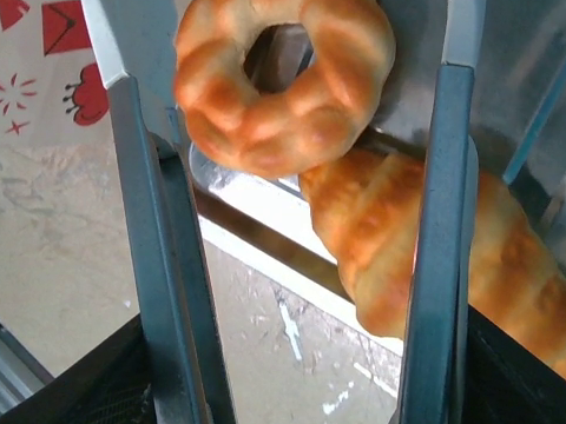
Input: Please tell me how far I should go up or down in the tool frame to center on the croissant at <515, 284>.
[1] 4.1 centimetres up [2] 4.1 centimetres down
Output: [2] 4.1 centimetres down
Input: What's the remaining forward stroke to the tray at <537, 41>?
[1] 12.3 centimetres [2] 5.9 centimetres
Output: [1] 12.3 centimetres
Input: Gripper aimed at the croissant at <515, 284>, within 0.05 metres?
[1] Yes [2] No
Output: [2] No
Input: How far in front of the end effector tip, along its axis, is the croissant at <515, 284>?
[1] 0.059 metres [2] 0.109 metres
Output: [1] 0.059 metres
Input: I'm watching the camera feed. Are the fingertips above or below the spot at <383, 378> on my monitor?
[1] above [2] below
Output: [1] above
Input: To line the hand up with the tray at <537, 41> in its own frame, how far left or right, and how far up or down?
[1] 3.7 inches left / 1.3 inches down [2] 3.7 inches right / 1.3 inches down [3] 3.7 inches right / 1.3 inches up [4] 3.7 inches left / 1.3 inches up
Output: [3] 3.7 inches right / 1.3 inches up
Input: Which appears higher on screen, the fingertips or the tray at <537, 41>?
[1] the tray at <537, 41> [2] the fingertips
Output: [1] the tray at <537, 41>
